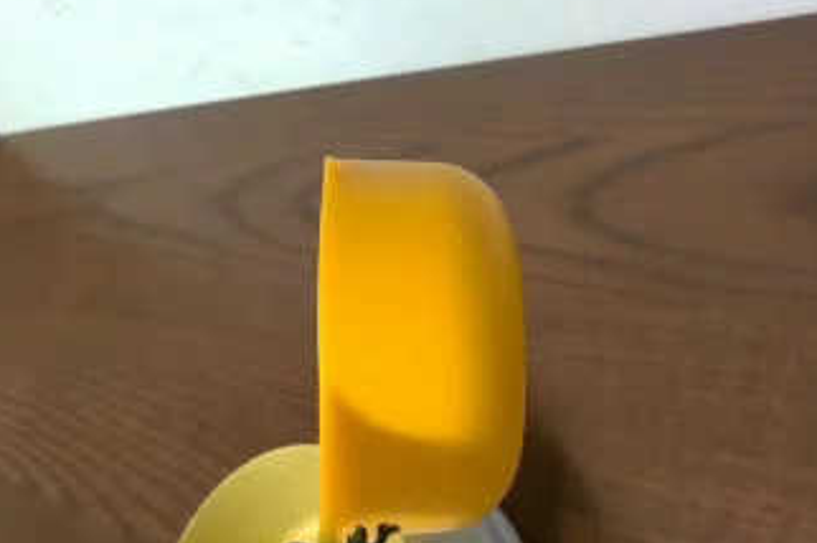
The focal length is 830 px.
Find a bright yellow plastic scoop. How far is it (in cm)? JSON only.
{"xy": [424, 361], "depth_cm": 10.0}
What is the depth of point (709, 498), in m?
0.31
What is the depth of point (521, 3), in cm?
45.8
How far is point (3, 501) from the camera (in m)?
0.61
